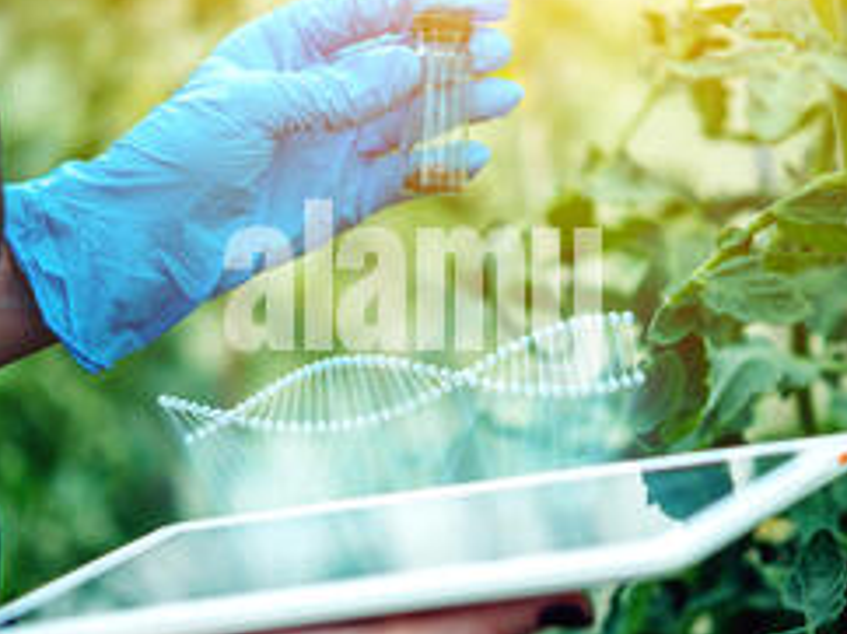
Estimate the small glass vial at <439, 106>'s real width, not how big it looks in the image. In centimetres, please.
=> About 2 centimetres.
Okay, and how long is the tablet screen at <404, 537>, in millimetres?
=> About 215 millimetres.
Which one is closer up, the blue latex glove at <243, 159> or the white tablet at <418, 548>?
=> The white tablet.
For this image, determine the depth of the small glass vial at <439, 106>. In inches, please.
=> About 27 inches.
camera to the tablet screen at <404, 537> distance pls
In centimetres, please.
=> About 55 centimetres.
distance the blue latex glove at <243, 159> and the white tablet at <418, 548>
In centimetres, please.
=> About 19 centimetres.
